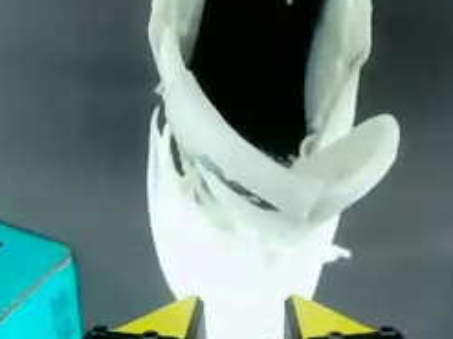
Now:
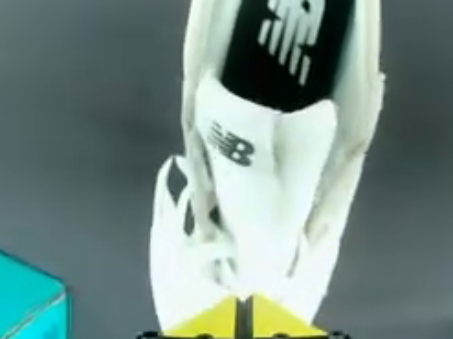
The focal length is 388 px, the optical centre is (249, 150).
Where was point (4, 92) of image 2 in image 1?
out of view
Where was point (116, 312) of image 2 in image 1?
[123, 268]
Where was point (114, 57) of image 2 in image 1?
[98, 5]
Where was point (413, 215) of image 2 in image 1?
[427, 142]
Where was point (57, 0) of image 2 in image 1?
out of view
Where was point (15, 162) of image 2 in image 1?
[9, 127]
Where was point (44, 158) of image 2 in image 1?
[38, 118]
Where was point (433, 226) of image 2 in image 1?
[449, 153]
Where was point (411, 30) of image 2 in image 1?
out of view
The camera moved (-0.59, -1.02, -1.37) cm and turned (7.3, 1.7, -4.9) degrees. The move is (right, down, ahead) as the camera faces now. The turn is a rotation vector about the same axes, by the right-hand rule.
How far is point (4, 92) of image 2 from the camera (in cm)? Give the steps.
Match in image 1: out of view, so can't triangulate
Depth by eye ≈ 25.4 cm
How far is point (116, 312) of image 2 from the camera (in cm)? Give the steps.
Match in image 1: (123, 268)
Lens distortion: too large to triangulate
Depth by eye ≈ 25.8 cm
